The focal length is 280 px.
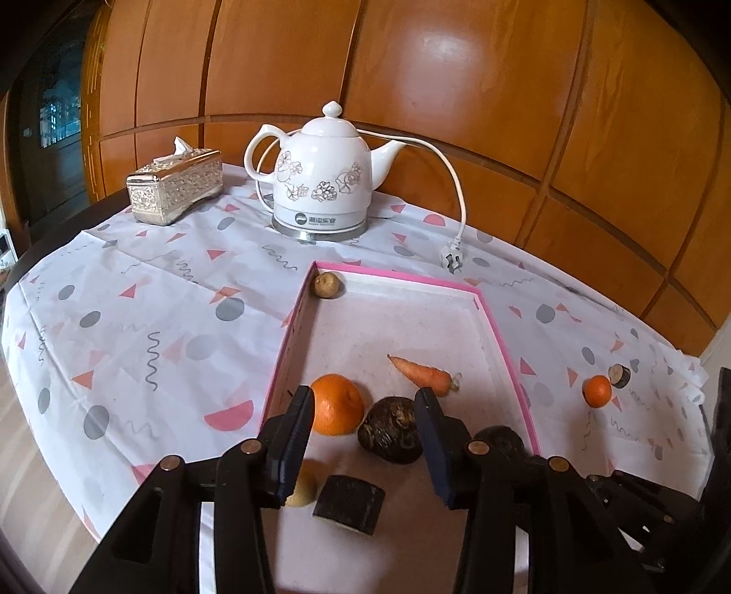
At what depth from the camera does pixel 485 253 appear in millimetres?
446

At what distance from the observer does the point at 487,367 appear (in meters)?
0.251

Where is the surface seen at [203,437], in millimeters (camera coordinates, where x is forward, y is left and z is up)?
(160, 111, -83)

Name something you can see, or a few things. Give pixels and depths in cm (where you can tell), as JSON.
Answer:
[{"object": "pink-rimmed tray", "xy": [457, 335], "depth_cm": 27.8}, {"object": "cut stub", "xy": [620, 375]}, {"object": "dark round fruit", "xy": [391, 430], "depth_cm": 16.5}, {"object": "dark cut block", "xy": [349, 502], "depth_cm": 12.1}, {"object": "worktop cloth", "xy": [137, 320], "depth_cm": 22.3}]

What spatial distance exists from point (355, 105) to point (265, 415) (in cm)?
50.7

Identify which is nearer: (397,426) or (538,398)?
(397,426)

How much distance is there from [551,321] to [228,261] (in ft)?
1.455

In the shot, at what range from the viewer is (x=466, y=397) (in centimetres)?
22.2

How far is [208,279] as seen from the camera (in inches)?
11.23

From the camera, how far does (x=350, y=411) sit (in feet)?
0.547

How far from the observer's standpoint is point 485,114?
338 mm

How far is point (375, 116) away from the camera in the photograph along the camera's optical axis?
403 mm

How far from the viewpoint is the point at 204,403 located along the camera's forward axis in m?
0.181

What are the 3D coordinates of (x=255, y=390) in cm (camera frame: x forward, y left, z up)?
(19.9, 8.2, -5.5)

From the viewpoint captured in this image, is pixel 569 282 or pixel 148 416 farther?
pixel 569 282

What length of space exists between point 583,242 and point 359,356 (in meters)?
0.488

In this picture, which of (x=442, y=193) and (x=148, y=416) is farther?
(x=442, y=193)

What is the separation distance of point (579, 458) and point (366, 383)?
230 millimetres
